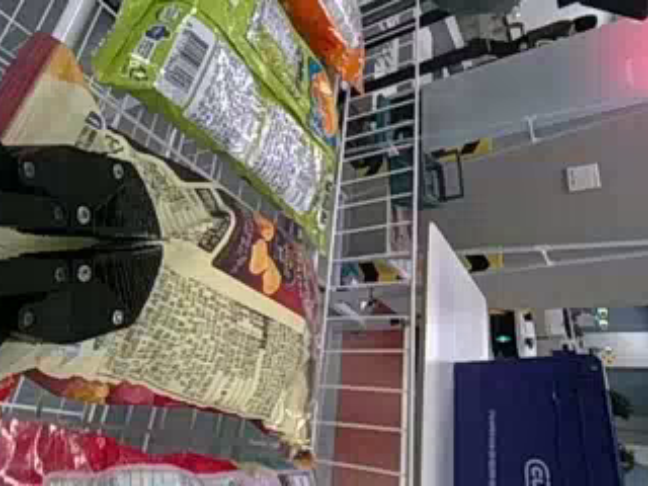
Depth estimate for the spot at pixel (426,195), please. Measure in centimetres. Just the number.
185.0
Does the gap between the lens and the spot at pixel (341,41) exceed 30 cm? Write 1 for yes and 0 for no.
1
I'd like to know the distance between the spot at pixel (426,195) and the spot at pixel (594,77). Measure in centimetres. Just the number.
94.6
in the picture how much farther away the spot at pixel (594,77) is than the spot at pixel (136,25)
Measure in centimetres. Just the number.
172.9
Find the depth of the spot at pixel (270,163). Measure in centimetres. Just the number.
30.7
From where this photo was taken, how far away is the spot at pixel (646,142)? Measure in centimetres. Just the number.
188.8
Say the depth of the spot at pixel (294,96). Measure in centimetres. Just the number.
33.0
